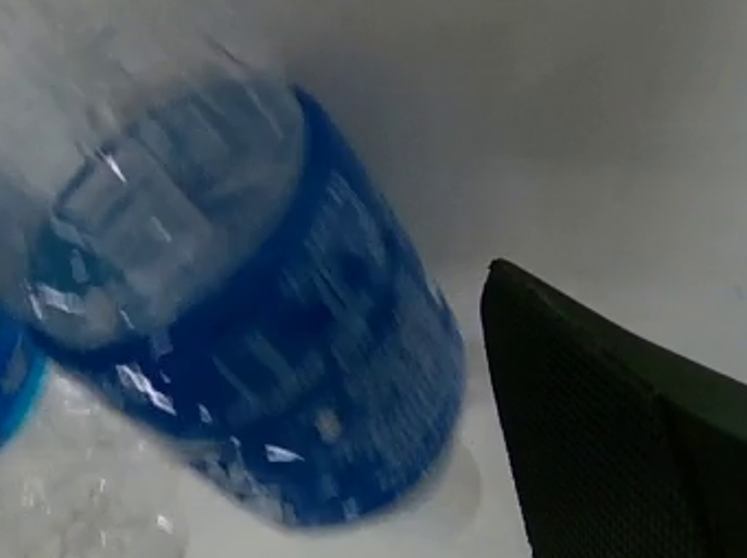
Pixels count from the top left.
State the distance between the gripper fingertips and the blue label at pixel [307, 384]. (Unit: m)
Answer:
0.024 meters
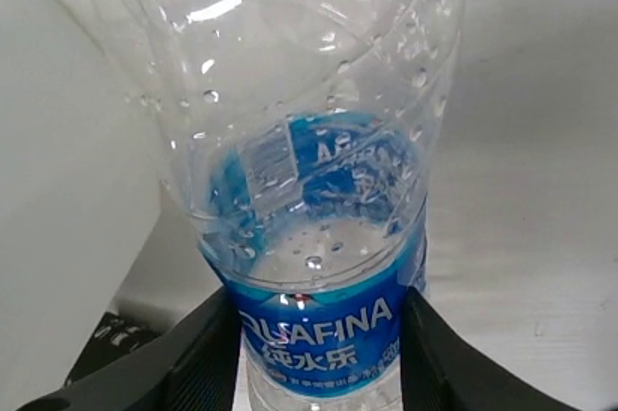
State the distance between the gripper fingertips and the blue-labelled bottle. (Unit: m)
Answer:
0.103 meters
